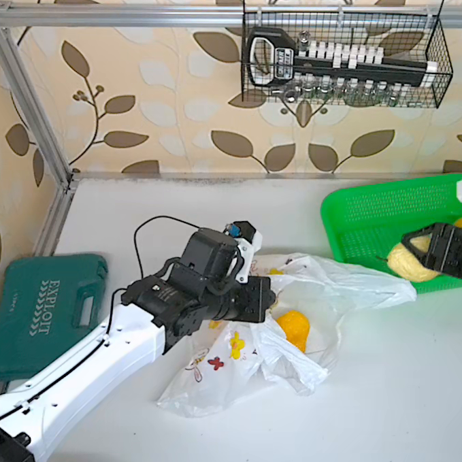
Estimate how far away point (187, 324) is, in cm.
58.7
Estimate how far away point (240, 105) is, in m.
1.106
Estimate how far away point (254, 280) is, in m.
0.718
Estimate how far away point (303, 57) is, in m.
0.845
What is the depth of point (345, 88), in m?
0.901
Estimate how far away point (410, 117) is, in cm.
114.8
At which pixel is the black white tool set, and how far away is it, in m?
(276, 56), 0.855 m
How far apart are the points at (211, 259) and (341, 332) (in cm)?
38.7
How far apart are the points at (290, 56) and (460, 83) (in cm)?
43.2
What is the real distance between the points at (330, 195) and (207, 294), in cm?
49.7
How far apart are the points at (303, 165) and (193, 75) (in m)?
0.360
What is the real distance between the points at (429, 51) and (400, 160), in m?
0.308
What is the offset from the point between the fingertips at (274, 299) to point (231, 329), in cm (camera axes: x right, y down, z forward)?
-7.0, 4.6, -1.4
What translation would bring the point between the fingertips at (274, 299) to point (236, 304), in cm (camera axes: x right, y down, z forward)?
-5.4, -1.0, -11.6
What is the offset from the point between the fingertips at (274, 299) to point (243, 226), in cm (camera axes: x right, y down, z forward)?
-4.7, -11.8, -6.6
